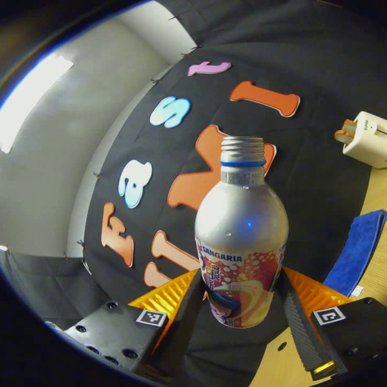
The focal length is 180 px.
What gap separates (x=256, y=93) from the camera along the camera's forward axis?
544mm

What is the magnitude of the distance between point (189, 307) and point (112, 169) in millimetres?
959

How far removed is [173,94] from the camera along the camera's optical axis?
2.687 feet

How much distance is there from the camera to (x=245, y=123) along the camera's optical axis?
23.22 inches

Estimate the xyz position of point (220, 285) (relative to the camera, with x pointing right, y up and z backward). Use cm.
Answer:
(1.4, -7.0, -9.9)

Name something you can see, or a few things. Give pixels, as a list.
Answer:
- silver water bottle [242, 226]

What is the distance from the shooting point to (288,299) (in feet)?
0.258

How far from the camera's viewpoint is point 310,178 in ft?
1.476

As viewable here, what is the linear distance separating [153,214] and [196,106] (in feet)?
1.899

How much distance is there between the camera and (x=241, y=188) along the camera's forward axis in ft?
0.294

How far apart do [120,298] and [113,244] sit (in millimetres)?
354

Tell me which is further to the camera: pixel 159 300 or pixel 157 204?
pixel 157 204

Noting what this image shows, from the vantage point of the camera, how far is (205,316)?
0.501m

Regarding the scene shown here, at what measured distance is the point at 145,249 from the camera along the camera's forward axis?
67.2 cm

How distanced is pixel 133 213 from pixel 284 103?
0.794 metres

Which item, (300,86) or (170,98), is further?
(170,98)

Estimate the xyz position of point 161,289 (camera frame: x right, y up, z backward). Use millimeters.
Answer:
(-27, -74, -102)

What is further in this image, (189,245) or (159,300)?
(189,245)
